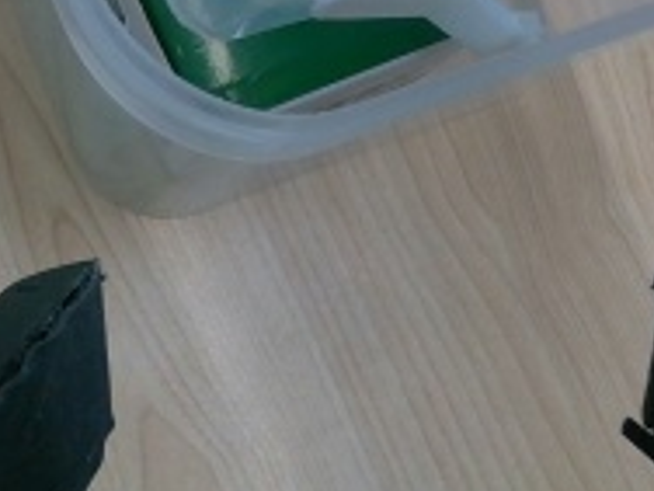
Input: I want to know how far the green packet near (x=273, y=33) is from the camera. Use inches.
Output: Around 5.8 in.
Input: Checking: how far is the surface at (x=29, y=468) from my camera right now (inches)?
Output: The surface at (x=29, y=468) sits about 2.9 in away.
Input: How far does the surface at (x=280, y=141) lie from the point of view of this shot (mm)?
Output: The camera is 127 mm from the surface at (x=280, y=141).
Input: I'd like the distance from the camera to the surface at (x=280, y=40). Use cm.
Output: 14.9 cm from the camera.
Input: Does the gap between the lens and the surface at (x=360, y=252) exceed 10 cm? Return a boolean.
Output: true
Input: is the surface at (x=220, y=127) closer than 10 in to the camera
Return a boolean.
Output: true
